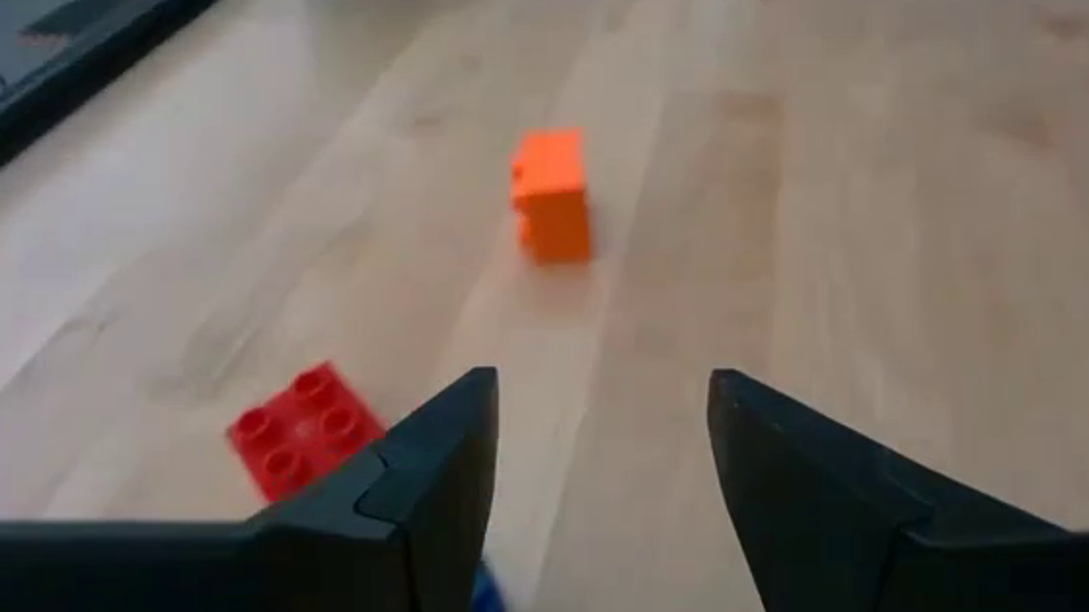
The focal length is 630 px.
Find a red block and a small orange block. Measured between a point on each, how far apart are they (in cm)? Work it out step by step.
Red block: pixel (300, 433), depth ≈ 15.6 cm
Small orange block: pixel (548, 170), depth ≈ 19.9 cm
Difference across the image ≈ 9.6 cm
Depth difference = 19.9 - 15.6 = 4.3 cm
Straight-line distance = sqrt(difference across the image^2 + depth difference^2) = sqrt(9.6^2 + 4.3^2) = 10.5 cm
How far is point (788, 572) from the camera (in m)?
0.079
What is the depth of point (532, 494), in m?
0.159
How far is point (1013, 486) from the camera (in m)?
0.147
